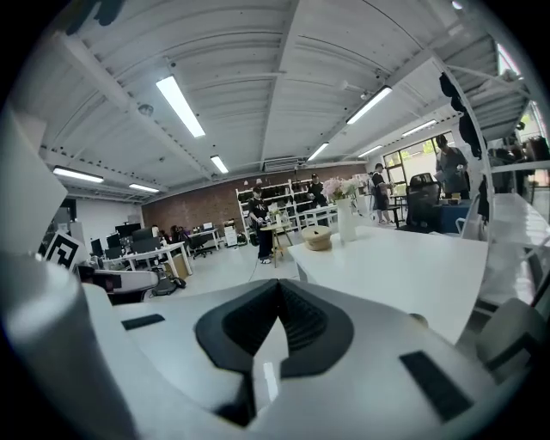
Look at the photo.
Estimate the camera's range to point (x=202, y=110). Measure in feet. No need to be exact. 5 feet
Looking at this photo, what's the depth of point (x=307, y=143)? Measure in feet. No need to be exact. 13 feet
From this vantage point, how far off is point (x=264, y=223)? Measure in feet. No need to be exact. 8 feet
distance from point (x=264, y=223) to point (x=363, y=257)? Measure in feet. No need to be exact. 7 feet
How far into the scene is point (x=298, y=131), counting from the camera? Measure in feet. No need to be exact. 10 feet
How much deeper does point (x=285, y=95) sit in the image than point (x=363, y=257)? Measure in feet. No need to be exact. 4 feet
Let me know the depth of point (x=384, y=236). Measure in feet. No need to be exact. 2 feet
